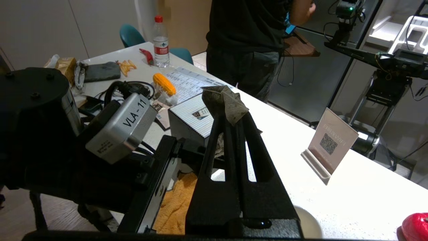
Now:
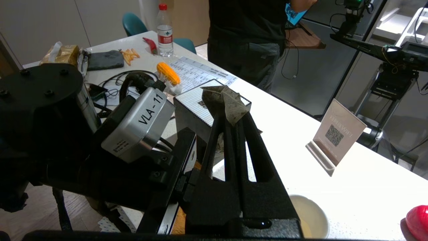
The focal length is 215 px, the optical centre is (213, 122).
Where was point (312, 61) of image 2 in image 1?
[308, 68]
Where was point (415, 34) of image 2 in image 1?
[407, 42]
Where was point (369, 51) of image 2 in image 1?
[363, 58]
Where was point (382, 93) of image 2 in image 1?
[377, 99]
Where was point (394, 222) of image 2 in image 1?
[390, 230]
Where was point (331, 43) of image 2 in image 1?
[325, 51]
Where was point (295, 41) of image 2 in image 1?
[289, 49]
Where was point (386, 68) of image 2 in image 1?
[380, 75]
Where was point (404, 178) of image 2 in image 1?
[400, 186]
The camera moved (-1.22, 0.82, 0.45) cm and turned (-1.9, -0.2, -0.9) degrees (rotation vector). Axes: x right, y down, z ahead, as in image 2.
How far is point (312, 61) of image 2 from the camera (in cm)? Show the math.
In image 1: (308, 68)
Lens distortion: small
With the camera's turn undone = (308, 68) rotated by (1.9, 0.2, 0.9) degrees = (311, 62)
Parallax in x = 311 - 312 = -1 px, too small to triangulate
Depth by eye ≈ 150.0 cm
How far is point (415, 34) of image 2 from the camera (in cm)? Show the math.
In image 1: (407, 42)
Lens distortion: too large to triangulate
Depth by eye ≈ 97.9 cm
